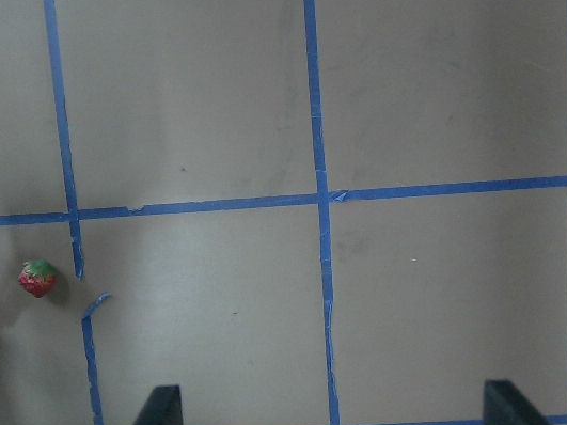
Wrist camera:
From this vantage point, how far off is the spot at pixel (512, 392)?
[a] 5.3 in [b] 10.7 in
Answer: a
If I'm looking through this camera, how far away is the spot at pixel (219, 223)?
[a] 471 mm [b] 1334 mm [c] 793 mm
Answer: a
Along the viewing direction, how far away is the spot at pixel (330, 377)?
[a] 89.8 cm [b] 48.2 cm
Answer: b
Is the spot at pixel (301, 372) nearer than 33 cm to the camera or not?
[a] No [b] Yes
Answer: a
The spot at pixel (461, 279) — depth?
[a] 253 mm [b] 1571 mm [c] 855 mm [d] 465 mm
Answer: d
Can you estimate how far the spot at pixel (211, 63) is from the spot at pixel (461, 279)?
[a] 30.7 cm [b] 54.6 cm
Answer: a
